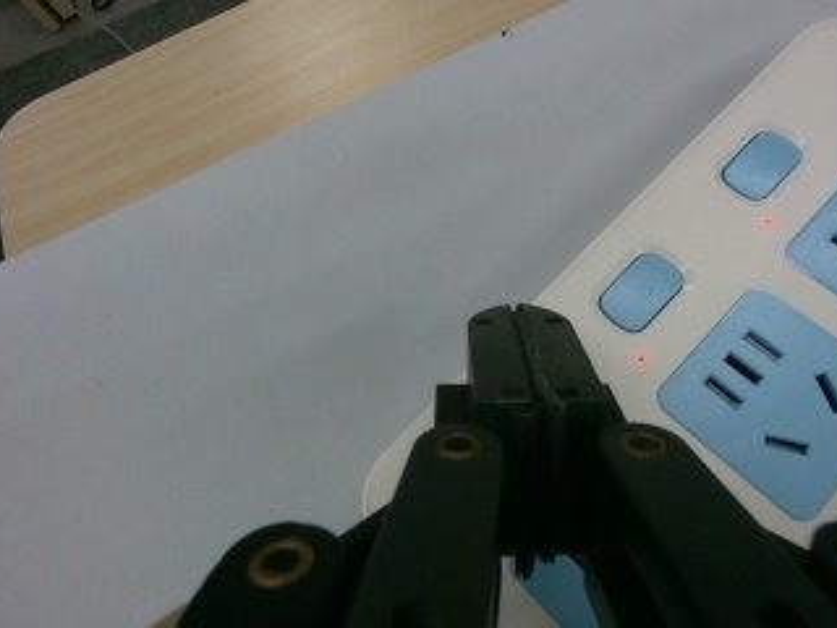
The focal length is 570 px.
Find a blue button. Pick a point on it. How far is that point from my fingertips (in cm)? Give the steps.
Where the fingertips would meet: at (516, 352), depth ≈ 11.4 cm
Blue button: at (770, 155), depth ≈ 12.7 cm
Ahead = object depth - fingertip depth = 12.7 - 11.4 = 1.3 cm
Right of the fingertips ≈ 5.8 cm
Down from the fingertips ≈ -4.3 cm
Total distance = sqrt(ahead^2 + right^2 + down^2) = sqrt(1.3^2 + 5.8^2 + (-4.3)^2) = 7.3 cm
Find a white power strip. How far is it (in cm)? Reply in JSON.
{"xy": [788, 296], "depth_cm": 11.5}
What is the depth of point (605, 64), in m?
0.18
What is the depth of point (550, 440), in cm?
7.8
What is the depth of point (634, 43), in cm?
18.2
